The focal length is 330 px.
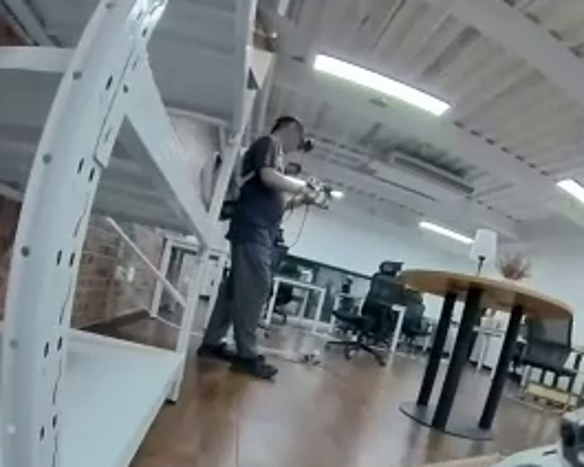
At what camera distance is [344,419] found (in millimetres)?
1269

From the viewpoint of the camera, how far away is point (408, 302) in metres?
4.58

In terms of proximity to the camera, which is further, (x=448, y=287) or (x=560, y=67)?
(x=560, y=67)

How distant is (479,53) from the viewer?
271.4 cm

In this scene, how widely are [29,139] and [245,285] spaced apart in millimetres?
1419

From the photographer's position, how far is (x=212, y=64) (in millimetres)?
880

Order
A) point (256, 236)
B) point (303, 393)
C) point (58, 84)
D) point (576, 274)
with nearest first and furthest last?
point (58, 84), point (303, 393), point (256, 236), point (576, 274)

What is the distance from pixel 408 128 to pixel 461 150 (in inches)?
28.53

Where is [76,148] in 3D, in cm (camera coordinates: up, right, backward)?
(5.9, -13.5, -19.9)

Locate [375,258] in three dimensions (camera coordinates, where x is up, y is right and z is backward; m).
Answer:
(-0.348, 1.231, -4.848)

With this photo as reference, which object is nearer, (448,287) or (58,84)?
(58,84)

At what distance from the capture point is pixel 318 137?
194.41 inches

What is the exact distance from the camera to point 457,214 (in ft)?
16.34

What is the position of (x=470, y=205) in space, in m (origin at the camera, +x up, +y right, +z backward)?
(0.534, 2.786, -4.977)

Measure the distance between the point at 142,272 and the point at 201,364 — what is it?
42.42 inches

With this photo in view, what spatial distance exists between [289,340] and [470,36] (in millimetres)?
3287

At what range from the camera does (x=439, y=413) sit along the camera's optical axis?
1399 mm

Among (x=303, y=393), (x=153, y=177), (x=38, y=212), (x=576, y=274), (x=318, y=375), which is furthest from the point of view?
(x=576, y=274)

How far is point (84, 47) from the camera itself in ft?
0.69

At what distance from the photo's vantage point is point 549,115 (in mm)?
2989

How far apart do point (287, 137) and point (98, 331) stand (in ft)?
5.08

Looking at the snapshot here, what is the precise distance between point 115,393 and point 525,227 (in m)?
6.17

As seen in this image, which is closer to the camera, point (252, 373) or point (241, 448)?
point (241, 448)
